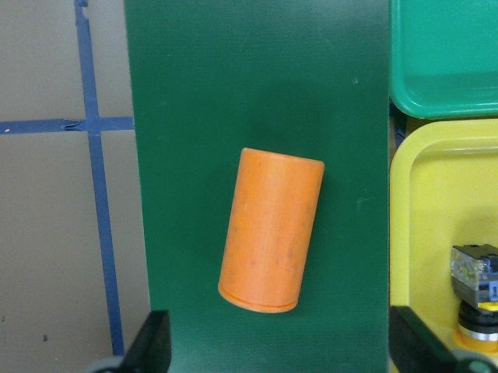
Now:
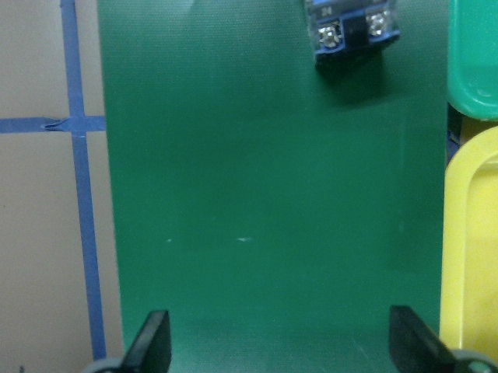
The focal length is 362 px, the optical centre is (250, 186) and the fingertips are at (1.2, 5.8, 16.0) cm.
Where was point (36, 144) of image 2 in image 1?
[56, 142]
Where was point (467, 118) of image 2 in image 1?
[409, 117]
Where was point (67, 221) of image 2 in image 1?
[85, 208]
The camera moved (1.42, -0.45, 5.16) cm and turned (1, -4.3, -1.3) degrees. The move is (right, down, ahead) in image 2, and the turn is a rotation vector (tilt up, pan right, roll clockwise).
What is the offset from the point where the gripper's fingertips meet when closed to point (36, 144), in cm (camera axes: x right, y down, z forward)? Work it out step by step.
In image 1: (56, 142)
Lens distortion: small
Without the rotation = (56, 142) rotated by (-1, 4.3, 1.3) degrees = (91, 146)
Shift in x = 91 - 36 = 55 px
Pixels from centre = 91 - 250 = -159 px
Depth = (focal length · move right - pixels from centre · move ahead) / shift = (362 · 1.42 - (-159) · 5.16) / 55 = (514.04 - (-820.44)) / 55 = 1334.48 / 55 = 24.3 cm
Right of the camera = (x - centre x) · depth / focal length = (36 - 250) · 24.3 / 362 = -14.4 cm
Down from the camera = (y - centre y) · depth / focal length = (144 - 186) · 24.3 / 362 = -2.8 cm
From the fingertips = (right, down, depth) - fingertips = (-14.4, -2.8, 24.3) - (1.2, 5.8, 16.0) = (-15.6, -8.6, 8.3) cm
Between the fingers? no
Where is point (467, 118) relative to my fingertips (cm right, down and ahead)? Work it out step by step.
In image 1: (409, 117)
Lens distortion: small
Without the rotation = (409, 117) rotated by (-1, 4.3, 1.3) degrees = (444, 125)
Shift in x = 444 - 467 = -23 px
Pixels from centre = 444 - 250 = 194 px
Depth = (focal length · move right - pixels from centre · move ahead) / shift = (362 · 1.42 - 194 · 5.16) / (-23) = (514.04 - 1001.04) / (-23) = -487 / (-23) = 21.2 cm
Right of the camera = (x - centre x) · depth / focal length = (467 - 250) · 21.2 / 362 = 12.7 cm
Down from the camera = (y - centre y) · depth / focal length = (118 - 186) · 21.2 / 362 = -4.0 cm
From the fingertips = (right, down, depth) - fingertips = (12.7, -4.0, 21.2) - (1.2, 5.8, 16.0) = (11.5, -9.8, 5.2) cm
Between the fingers? no
